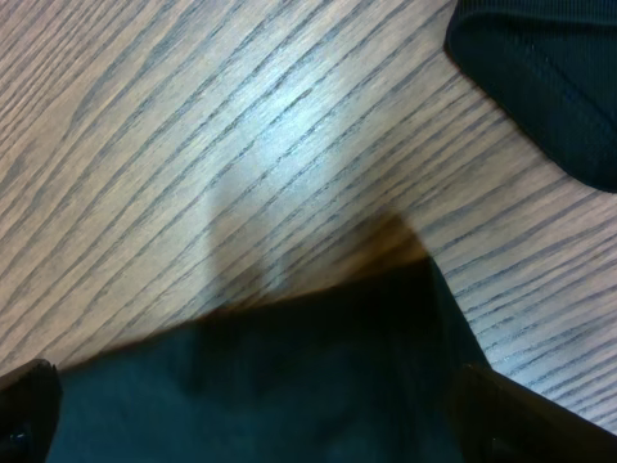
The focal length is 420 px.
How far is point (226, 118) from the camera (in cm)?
16.2
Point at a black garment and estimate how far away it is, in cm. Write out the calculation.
Location: (304, 380)
Endpoints: (97, 361), (485, 361)
Apparent span = 485 - 97 = 388 px
Real span ≈ 16.6 cm
Depth = focal length * real span / apparent span = 420 * 16.6 / 388 = 18.0 cm
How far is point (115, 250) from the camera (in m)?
0.183
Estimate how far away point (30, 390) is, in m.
0.084
